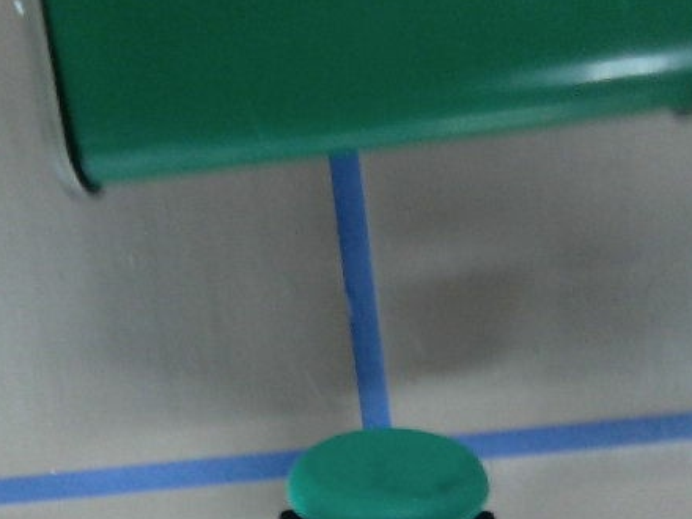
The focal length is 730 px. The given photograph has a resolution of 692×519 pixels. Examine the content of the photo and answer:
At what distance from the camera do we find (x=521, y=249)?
24.3cm

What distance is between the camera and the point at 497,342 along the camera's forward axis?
0.810 feet

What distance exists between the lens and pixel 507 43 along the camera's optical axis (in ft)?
0.554

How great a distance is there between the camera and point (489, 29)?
168 mm

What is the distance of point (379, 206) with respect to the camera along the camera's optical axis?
243 mm

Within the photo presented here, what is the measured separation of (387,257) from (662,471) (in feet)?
0.398

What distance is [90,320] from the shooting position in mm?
250

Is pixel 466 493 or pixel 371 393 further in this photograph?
pixel 371 393

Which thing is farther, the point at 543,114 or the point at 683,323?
the point at 683,323

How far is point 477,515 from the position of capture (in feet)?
0.497

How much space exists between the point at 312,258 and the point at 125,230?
64 millimetres

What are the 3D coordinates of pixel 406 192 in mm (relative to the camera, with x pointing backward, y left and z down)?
(-242, -20, -22)

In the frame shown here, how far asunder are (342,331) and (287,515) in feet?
0.331

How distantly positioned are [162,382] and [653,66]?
180mm

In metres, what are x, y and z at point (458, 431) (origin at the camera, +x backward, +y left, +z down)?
(-0.251, -0.039, 0.060)

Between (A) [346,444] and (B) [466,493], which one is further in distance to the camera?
(A) [346,444]

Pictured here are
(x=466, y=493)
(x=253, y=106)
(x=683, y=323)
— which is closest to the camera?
(x=466, y=493)

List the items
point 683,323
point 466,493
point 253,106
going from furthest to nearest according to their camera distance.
1. point 683,323
2. point 253,106
3. point 466,493

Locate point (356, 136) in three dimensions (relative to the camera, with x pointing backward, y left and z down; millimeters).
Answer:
(-176, -2, -30)

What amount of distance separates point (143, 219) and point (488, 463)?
0.476ft

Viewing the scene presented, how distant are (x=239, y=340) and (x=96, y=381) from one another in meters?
0.053

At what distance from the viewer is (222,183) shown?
0.243m

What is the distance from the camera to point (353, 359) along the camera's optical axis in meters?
0.249
